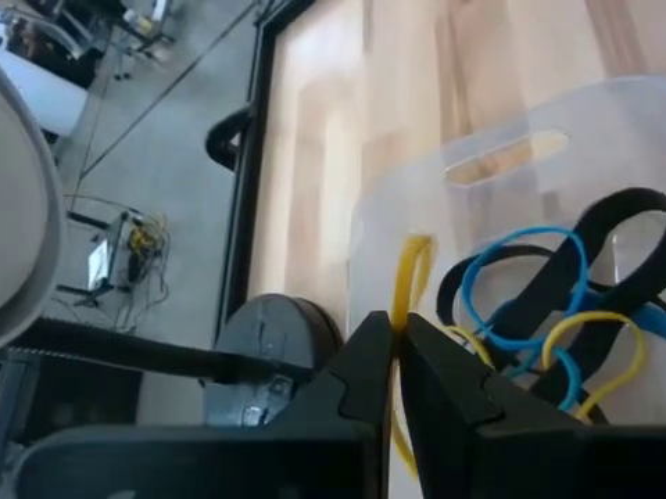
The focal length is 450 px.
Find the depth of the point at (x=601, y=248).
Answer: approx. 194 millimeters
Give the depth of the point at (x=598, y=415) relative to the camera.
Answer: approx. 183 millimeters
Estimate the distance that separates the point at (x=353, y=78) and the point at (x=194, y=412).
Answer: approx. 1932 millimeters
